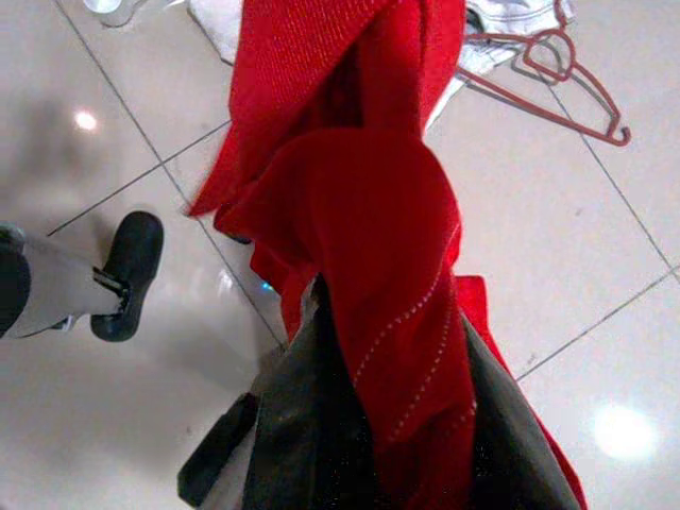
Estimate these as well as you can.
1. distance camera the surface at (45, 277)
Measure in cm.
37.0
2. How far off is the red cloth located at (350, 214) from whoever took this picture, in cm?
6.2
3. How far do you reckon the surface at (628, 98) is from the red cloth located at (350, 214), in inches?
31.7
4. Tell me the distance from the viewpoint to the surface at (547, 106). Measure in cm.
67.0
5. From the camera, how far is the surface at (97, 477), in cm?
61.8
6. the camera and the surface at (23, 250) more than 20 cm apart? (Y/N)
Y.
